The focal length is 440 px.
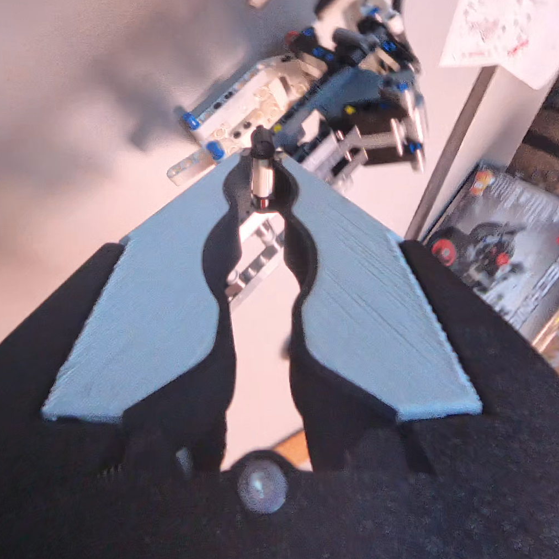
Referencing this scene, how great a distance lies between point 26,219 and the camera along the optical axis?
199 mm

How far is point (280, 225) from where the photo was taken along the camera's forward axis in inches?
10.75

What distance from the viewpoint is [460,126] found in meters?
0.40

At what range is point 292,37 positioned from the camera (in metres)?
0.21

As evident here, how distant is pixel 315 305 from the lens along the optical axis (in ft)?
0.27

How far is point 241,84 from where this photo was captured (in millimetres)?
220

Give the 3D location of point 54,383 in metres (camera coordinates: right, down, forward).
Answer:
(-0.034, 0.015, 0.070)

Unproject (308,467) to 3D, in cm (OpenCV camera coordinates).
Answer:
(3.3, 21.1, 57.2)

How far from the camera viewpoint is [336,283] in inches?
3.44

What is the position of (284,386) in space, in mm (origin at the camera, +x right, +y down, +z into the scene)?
(4, 106, 497)

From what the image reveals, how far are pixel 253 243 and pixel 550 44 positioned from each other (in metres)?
0.37

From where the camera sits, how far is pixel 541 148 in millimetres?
1806

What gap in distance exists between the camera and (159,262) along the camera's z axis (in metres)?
0.09
